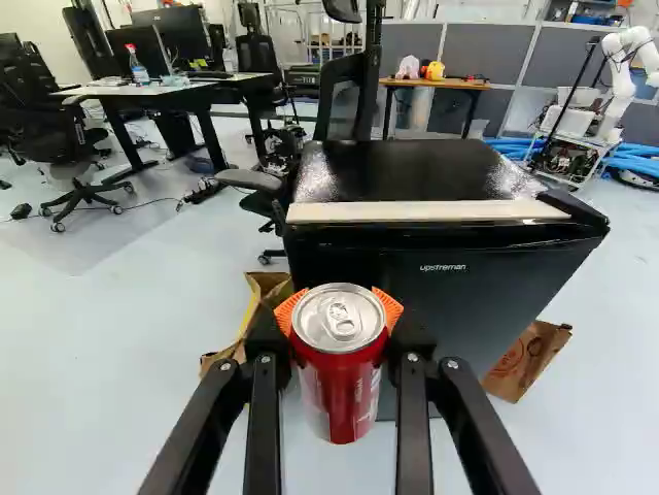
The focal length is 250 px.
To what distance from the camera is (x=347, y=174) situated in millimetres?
482

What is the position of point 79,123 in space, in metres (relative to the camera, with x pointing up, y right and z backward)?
(0.852, -1.629, -1.471)

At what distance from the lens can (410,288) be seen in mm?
413

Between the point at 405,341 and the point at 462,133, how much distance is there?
126.99 inches

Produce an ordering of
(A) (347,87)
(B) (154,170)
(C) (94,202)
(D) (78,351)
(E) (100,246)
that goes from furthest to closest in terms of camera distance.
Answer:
(B) (154,170) > (C) (94,202) > (E) (100,246) > (D) (78,351) > (A) (347,87)

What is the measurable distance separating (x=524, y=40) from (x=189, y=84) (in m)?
2.950

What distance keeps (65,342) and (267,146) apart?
2.323 m

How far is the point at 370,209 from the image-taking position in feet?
1.258

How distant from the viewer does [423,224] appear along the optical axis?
358 mm

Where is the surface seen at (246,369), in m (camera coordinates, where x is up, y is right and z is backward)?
(-0.057, -0.048, -0.126)

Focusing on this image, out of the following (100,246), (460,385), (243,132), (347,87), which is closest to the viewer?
(460,385)

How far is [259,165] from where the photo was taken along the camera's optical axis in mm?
2363

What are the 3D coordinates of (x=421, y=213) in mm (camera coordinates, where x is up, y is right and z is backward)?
(69, 124, -373)

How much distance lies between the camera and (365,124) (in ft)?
2.716

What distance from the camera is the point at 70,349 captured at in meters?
1.031

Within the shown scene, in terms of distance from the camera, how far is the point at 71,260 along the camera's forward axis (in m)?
1.487

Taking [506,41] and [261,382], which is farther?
[506,41]

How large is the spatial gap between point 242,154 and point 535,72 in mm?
3183

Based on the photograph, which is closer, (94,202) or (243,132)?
(94,202)

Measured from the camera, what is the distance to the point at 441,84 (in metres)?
2.285

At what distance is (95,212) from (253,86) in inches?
63.40

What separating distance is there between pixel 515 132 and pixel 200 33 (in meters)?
3.189

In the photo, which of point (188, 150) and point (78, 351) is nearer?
point (78, 351)
